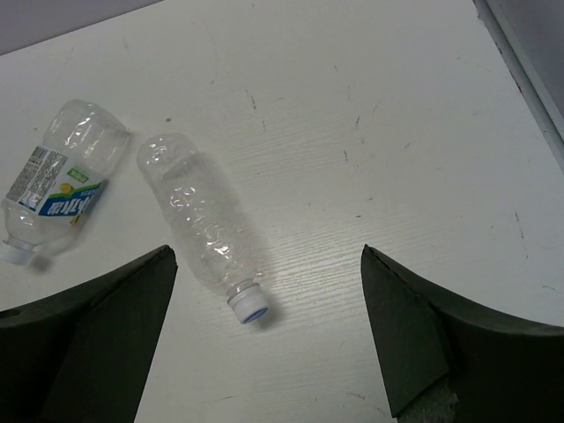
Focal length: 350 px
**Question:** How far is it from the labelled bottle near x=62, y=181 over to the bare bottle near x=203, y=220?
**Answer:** 16.0 cm

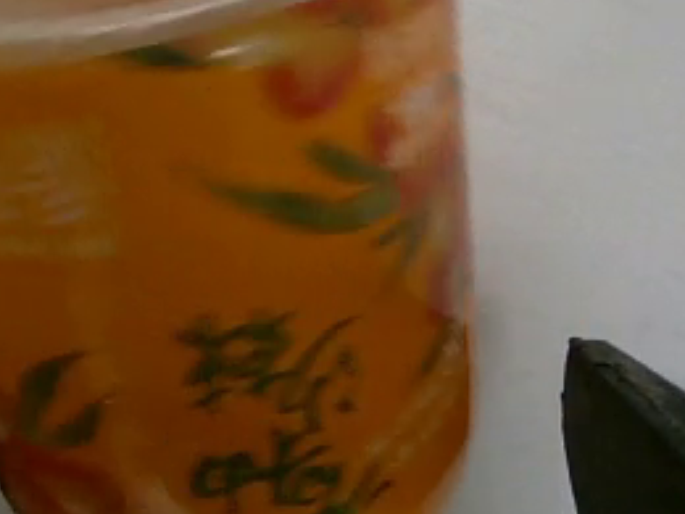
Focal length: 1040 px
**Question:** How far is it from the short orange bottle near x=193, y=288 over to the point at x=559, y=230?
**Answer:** 9.7 cm

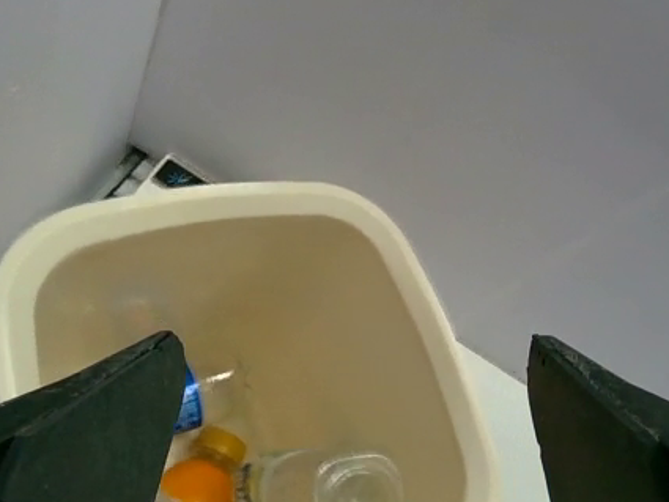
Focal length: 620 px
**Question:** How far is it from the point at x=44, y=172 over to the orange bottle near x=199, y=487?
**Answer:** 24.8 cm

